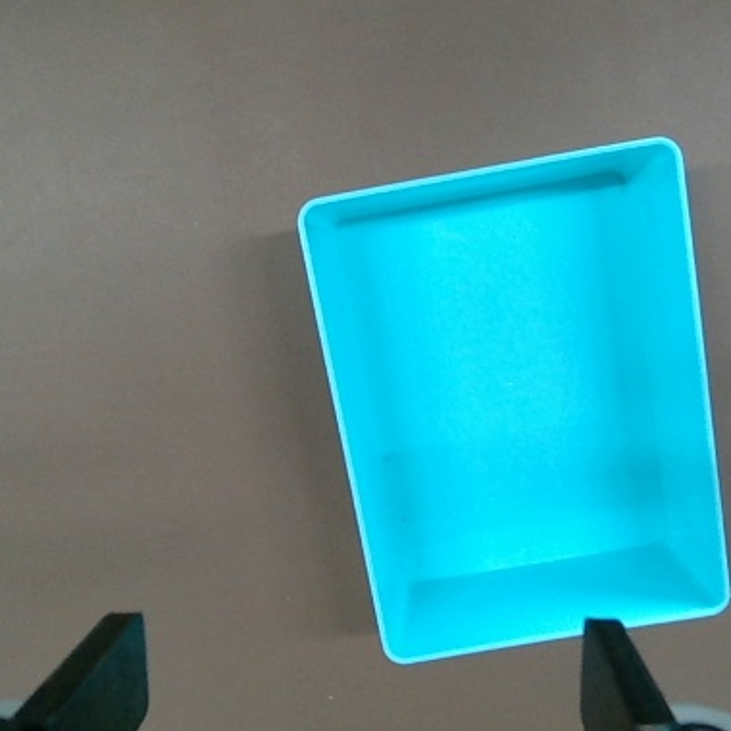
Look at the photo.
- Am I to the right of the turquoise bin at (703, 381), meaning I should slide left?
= Nope.
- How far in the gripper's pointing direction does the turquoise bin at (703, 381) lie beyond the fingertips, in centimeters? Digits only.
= 30.3
